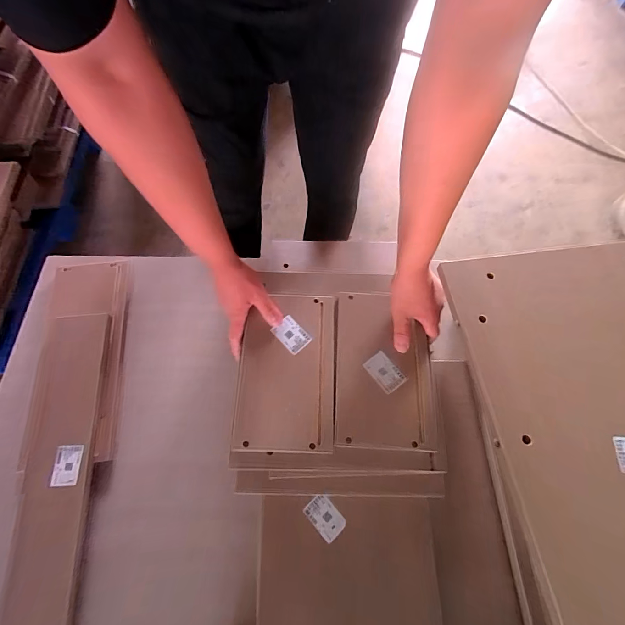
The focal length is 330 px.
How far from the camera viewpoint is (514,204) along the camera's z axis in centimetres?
145.4

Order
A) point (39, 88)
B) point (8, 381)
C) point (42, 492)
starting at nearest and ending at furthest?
1. point (42, 492)
2. point (8, 381)
3. point (39, 88)

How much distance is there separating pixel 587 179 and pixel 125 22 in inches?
74.99

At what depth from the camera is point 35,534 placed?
527mm

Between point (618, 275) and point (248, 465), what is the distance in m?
0.636

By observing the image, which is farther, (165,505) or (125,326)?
(125,326)

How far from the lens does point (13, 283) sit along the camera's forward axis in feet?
3.290

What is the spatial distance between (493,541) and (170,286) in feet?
2.441

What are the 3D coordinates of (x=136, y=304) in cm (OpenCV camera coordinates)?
(-37.2, -1.6, 69.1)

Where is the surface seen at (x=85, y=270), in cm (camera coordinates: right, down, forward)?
(-48.5, -9.1, 69.7)

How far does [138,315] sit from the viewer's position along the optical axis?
68.6cm

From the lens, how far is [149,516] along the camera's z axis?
1.793ft

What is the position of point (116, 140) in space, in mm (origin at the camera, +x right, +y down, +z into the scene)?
(-196, -173, 327)

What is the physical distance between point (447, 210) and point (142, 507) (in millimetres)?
665

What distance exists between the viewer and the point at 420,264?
0.468 m

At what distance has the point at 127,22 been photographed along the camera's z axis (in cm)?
28.1

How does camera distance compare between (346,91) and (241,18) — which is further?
(346,91)

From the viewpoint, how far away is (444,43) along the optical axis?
0.306 metres

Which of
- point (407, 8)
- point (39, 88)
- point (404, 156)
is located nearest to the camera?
point (404, 156)

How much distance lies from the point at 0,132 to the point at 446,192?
1.278 meters

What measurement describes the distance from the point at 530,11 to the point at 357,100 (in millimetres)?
337

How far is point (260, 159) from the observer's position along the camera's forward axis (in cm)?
67.4

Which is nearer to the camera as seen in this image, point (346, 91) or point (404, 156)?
point (404, 156)
